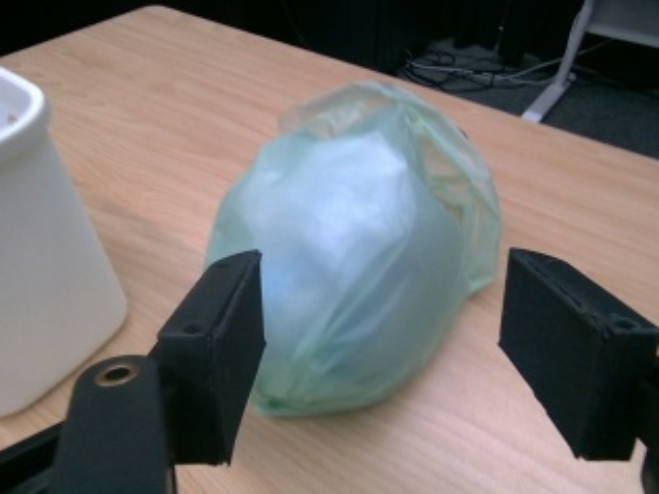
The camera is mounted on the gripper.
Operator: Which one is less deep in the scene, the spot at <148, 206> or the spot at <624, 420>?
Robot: The spot at <624, 420> is nearer.
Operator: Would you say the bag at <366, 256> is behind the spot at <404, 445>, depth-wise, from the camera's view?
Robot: No.
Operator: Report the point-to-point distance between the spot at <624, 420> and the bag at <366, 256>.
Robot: It's about 12.4 centimeters.
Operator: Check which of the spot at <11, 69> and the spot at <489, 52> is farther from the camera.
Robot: The spot at <489, 52> is more distant.
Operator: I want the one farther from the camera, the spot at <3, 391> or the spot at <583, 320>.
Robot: The spot at <3, 391> sits farther back.
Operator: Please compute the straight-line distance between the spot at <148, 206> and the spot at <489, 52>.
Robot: Approximately 210.4 centimeters.
